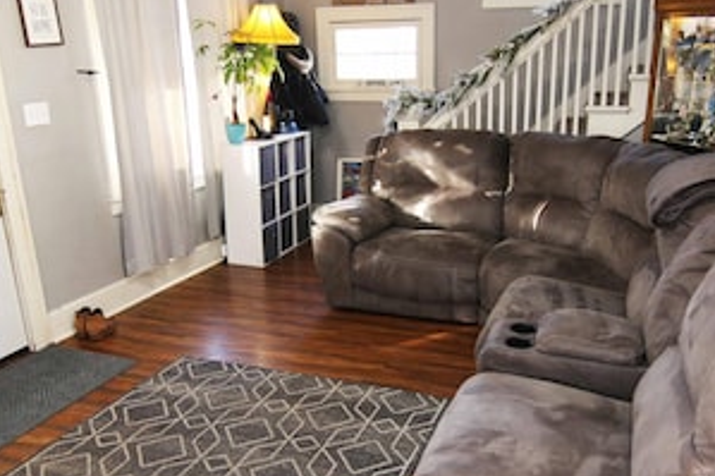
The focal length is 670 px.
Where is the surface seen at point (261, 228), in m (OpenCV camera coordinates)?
(-0.69, -0.05, 4.95)

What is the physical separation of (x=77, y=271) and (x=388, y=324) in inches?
71.1

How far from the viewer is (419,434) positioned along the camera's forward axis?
2718 mm

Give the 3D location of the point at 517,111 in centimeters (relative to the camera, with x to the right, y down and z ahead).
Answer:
(110, -85, 464)

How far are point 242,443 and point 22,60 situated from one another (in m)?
2.26

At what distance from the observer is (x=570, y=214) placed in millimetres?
3768

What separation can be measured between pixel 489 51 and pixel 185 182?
2367 mm

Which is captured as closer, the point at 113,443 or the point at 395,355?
the point at 113,443

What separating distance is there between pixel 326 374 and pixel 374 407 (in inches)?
16.5

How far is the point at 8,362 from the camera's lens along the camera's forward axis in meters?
3.50

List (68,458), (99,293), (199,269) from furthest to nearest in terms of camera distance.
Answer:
(199,269) > (99,293) > (68,458)

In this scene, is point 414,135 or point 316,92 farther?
point 316,92

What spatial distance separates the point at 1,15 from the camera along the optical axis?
11.1ft

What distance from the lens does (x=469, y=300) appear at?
3.74 metres

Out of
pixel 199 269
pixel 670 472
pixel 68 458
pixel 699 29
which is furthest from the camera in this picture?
pixel 199 269

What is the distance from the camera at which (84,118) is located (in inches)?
154

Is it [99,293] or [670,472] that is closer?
[670,472]

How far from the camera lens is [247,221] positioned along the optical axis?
4962 mm

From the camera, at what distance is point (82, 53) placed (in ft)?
12.7

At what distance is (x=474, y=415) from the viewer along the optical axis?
6.20 feet

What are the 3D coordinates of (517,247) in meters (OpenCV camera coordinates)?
(0.90, 0.06, 3.74)

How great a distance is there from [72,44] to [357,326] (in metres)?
2.20

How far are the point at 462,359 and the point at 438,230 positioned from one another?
100cm
